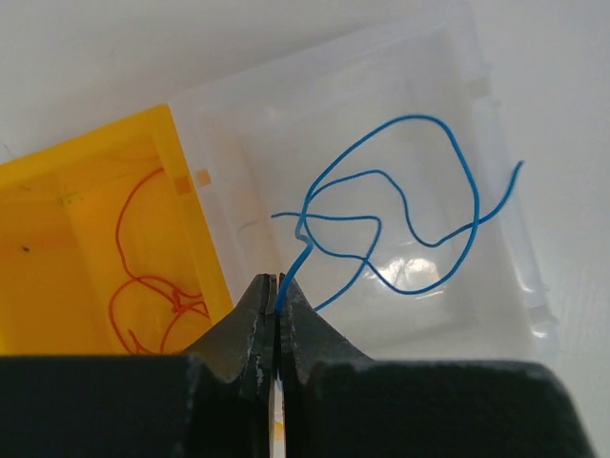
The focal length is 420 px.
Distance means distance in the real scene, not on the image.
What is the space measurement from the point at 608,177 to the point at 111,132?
0.862 feet

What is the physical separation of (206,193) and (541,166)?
0.187 meters

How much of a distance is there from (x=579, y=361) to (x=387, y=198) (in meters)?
0.146

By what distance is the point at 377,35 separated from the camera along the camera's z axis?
0.241 metres

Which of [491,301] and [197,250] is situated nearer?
[197,250]

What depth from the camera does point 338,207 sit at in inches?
9.86

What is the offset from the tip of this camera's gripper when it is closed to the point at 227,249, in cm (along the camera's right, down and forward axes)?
(-2.6, -1.0, 3.7)

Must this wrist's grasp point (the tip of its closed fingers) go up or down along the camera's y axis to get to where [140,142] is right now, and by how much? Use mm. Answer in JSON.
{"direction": "up", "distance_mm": 61}

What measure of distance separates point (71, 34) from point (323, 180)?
18.7 cm

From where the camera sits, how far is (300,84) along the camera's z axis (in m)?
0.247

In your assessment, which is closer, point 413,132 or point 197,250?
point 197,250

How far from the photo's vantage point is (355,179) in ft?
0.815

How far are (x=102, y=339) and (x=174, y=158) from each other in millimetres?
150

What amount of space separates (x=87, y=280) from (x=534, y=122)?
288 millimetres

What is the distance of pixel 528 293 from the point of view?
0.245 meters

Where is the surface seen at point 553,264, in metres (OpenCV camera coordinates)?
(0.142, 0.021, 0.243)

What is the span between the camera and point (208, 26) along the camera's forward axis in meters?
0.249

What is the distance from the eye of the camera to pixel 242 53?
24.9 centimetres

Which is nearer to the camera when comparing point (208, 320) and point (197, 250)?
point (197, 250)

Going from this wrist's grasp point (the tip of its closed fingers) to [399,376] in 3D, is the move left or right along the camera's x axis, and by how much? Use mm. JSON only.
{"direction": "right", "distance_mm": 17}

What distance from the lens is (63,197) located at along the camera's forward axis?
9.95 inches

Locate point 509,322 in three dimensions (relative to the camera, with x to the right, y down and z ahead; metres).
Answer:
(0.120, 0.055, 0.247)

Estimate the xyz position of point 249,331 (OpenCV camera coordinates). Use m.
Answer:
(-0.012, 0.023, 0.091)

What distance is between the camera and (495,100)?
239mm

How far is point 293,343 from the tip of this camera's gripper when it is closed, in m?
0.065
